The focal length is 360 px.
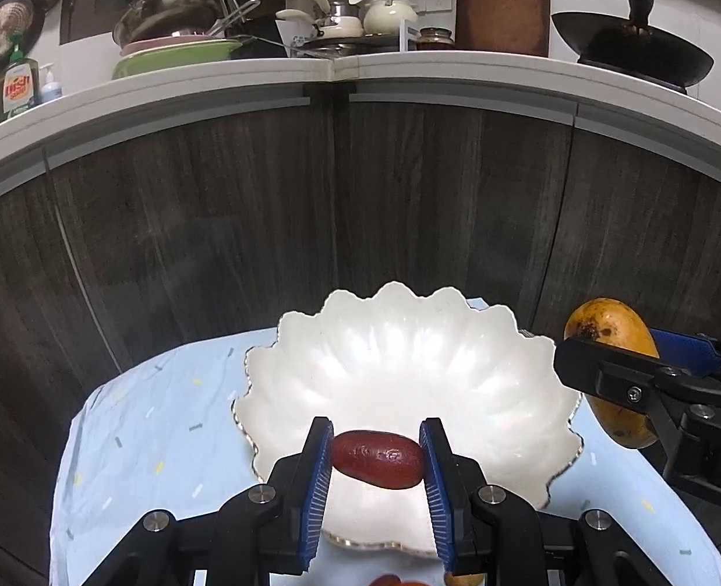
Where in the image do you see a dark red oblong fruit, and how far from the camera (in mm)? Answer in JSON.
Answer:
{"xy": [377, 460], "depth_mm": 99}

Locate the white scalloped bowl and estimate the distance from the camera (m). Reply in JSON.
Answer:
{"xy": [410, 360], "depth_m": 0.372}

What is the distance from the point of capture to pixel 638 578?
1.39 inches

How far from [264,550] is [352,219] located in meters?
0.61

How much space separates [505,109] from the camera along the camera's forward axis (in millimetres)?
377

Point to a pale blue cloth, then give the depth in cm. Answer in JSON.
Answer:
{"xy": [147, 436], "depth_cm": 29.0}

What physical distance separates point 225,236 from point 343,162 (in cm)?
23.8

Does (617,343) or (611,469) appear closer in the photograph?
(617,343)

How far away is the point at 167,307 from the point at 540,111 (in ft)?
1.78

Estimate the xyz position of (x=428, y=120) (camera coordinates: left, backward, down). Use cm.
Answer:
(-9.2, -45.5, -24.4)

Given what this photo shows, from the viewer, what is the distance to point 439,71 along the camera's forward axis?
391 mm

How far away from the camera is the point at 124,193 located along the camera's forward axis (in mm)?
353

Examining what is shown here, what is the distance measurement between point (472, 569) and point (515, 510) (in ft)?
0.05

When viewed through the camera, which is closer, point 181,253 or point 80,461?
point 80,461

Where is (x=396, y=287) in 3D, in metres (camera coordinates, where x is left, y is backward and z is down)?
(-0.040, -0.390, -0.006)

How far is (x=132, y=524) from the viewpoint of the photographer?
20.7 cm

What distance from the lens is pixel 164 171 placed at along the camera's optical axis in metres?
0.39

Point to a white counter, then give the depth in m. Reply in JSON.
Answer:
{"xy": [321, 66], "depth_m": 0.481}

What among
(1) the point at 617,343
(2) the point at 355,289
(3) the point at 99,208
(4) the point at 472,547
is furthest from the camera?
(2) the point at 355,289

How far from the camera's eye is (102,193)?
0.33 m

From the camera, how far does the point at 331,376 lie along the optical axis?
0.35 metres
